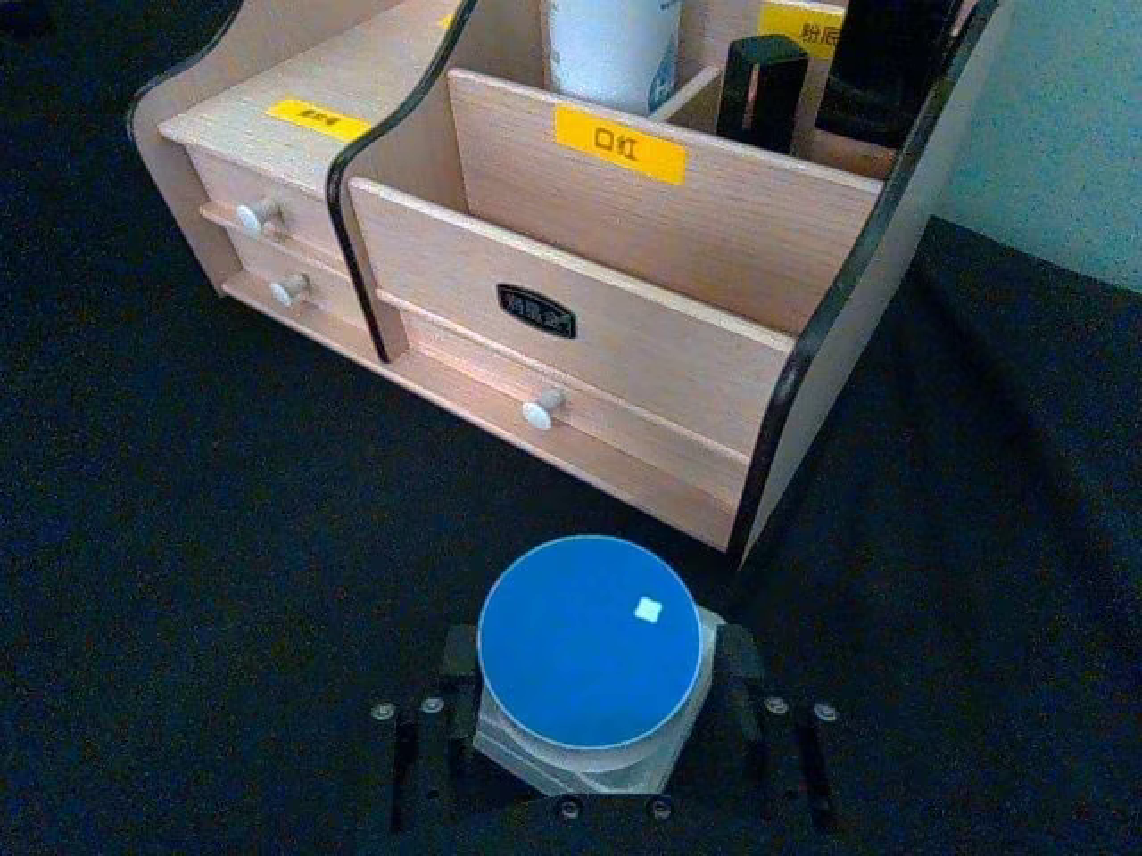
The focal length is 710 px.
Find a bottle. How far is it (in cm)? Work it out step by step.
Location: (612, 45)
Endpoints: (550, 57), (677, 57)
Size in pixels = 677 - 550 = 127 px
Actual size ≈ 4.3 cm
Distance = focal length × actual size / size in pixels = 710 × 4.3 / 127 = 24.0 cm
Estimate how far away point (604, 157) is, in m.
0.239
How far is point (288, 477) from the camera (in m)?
0.273
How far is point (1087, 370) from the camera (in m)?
0.282
